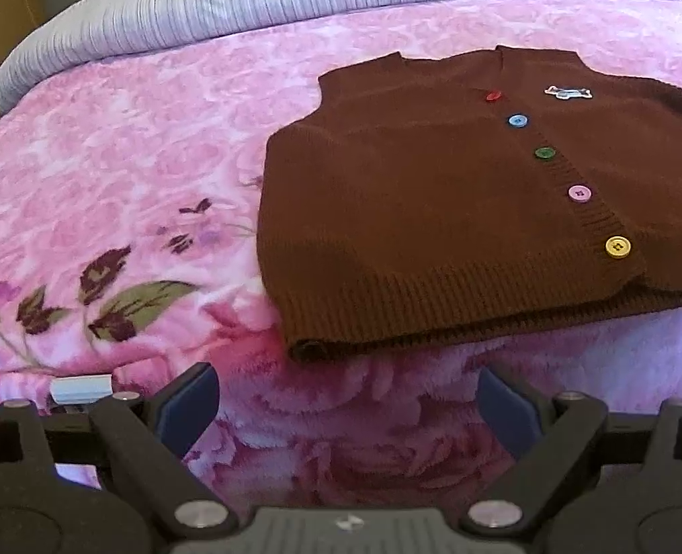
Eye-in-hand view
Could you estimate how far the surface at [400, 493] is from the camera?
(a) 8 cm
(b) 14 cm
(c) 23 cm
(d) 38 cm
(d)
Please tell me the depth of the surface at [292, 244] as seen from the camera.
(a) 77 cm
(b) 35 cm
(b)
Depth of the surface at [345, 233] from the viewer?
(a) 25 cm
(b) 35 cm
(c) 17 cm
(b)
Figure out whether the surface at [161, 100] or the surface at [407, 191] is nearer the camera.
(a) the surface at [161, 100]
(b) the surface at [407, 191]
(b)
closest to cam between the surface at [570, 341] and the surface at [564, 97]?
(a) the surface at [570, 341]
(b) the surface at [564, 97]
(a)
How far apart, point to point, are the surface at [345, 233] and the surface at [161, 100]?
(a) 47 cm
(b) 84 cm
(a)
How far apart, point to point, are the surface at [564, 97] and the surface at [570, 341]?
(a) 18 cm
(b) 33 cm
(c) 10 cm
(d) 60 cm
(b)
